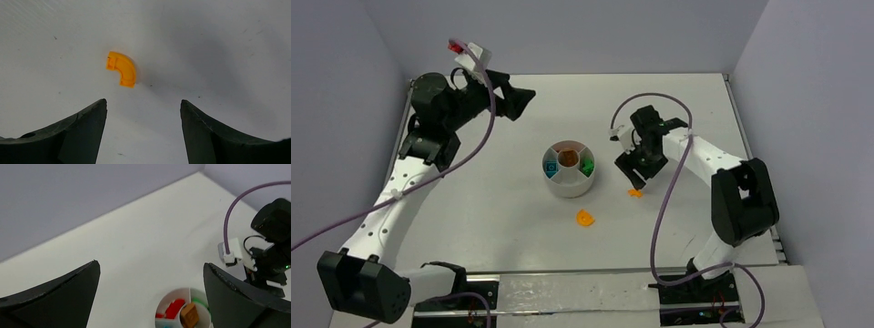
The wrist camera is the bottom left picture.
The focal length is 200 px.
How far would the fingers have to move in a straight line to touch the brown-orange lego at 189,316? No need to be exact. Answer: 27cm
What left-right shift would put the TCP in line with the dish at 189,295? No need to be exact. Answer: right 7cm
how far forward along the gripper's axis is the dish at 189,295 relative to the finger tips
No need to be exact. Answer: 10cm
